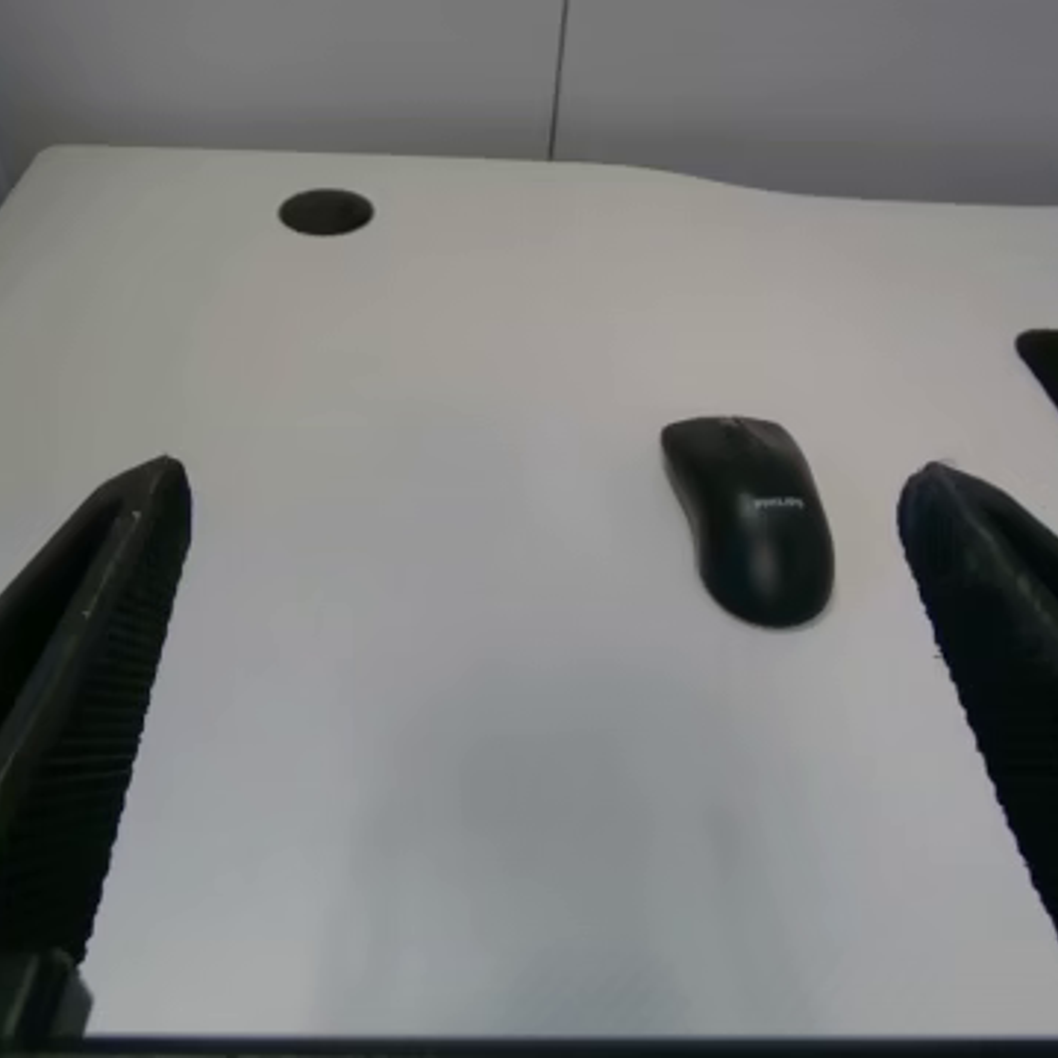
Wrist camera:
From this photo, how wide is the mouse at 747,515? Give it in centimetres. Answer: 5.2 cm.
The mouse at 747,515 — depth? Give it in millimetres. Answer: 380 mm.
